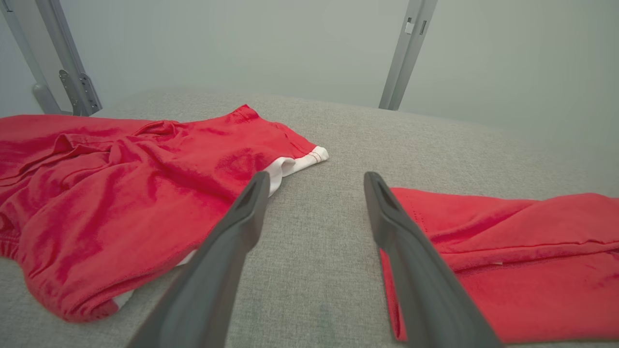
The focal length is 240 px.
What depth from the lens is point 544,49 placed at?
2.095ft

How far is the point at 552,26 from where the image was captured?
1.966ft

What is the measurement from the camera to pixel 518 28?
1.992 feet

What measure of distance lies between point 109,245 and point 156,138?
0.142 metres

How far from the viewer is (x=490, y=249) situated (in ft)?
0.573

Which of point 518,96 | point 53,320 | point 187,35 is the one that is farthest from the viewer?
point 518,96

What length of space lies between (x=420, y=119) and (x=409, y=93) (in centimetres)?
39.4

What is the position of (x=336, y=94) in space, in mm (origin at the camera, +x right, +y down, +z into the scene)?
(85, -227, 732)

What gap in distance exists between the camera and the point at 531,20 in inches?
23.27

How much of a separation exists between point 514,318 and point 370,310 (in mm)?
94

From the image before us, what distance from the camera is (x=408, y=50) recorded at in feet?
2.130

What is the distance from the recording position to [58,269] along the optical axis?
0.406 feet

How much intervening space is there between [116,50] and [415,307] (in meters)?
0.874

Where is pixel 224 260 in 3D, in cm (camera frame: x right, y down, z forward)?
(-2.5, 2.7, 6.9)

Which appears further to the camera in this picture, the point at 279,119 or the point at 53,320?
the point at 279,119

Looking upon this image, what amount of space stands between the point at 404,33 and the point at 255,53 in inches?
15.98

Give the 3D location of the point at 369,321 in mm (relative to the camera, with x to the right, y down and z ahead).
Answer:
(40, 102, 153)

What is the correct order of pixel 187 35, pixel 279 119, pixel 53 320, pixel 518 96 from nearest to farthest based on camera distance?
pixel 53 320 < pixel 279 119 < pixel 187 35 < pixel 518 96

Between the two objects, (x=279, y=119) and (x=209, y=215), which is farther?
(x=279, y=119)

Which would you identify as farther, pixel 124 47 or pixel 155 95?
pixel 124 47

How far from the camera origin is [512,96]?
0.739 meters

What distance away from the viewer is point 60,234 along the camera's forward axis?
0.144 metres

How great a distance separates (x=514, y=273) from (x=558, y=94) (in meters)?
0.930
